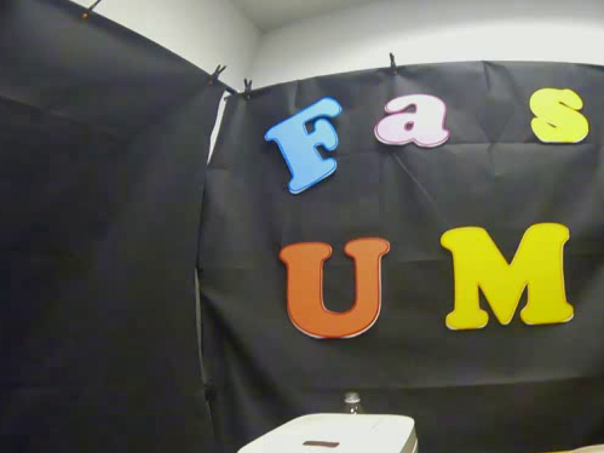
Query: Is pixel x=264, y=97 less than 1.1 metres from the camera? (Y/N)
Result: N
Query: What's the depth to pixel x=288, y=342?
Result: 1.054 metres.
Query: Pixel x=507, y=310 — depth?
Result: The camera is 0.851 metres from pixel x=507, y=310.
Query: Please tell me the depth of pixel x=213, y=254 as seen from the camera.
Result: Its depth is about 1.229 metres.
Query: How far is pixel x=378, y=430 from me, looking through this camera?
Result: Pixel x=378, y=430 sits about 0.502 metres away.
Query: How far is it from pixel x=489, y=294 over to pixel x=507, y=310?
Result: Best guess: 0.067 metres.
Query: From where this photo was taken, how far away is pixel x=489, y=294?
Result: The depth is 0.884 metres.
